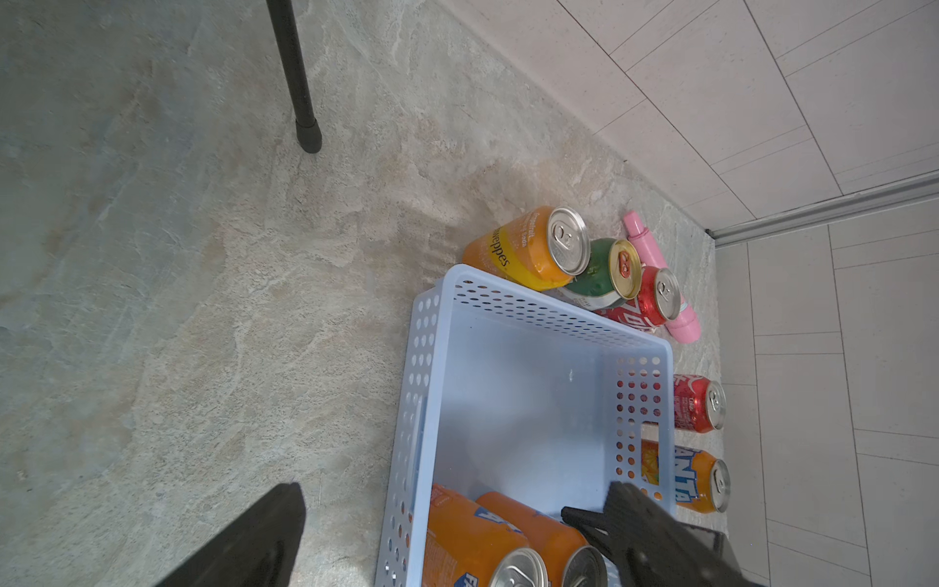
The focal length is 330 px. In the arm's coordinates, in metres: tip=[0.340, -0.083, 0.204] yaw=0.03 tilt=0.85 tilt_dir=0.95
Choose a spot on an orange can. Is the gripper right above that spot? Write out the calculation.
Orange can: at (536, 251)
Going straight down, the gripper lands at: (314, 418)
Error right in the image ≈ 0.132 m
Error up in the image ≈ 0.117 m
Image right, in the arm's axes = (cos(yaw), sin(yaw)) = (cos(0.03), sin(0.03)) = (1.000, 0.030)
Image up, in the arm's axes = (-sin(yaw), cos(yaw)) = (-0.030, 1.000)
Move = error right × image right + error up × image up = 0.132 × (1.000, 0.030) + 0.117 × (-0.030, 1.000) = (0.128, 0.121) m
Goal = tip + move = (0.340, -0.083) + (0.128, 0.121) = (0.468, 0.038) m
Distance to move = √(0.128² + 0.121²) = 0.176 m
Lined up (within 0.02 m)? 0.176 ≥ 0.02, so no
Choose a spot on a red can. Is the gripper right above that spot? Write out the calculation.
Red can: at (699, 394)
Going straight down, the gripper lands at: (314, 418)
Error right in the image ≈ 0.392 m
Error up in the image ≈ 0.005 m
Image right, in the arm's axes = (cos(yaw), sin(yaw)) = (cos(0.03), sin(0.03)) = (1.000, 0.030)
Image up, in the arm's axes = (-sin(yaw), cos(yaw)) = (-0.030, 1.000)
Move = error right × image right + error up × image up = 0.392 × (1.000, 0.030) + 0.005 × (-0.030, 1.000) = (0.392, 0.017) m
Goal = tip + move = (0.340, -0.083) + (0.392, 0.017) = (0.732, -0.066) m
Distance to move = √(0.392² + 0.017²) = 0.392 m
Lined up (within 0.02 m)? 0.392 ≥ 0.02, so no
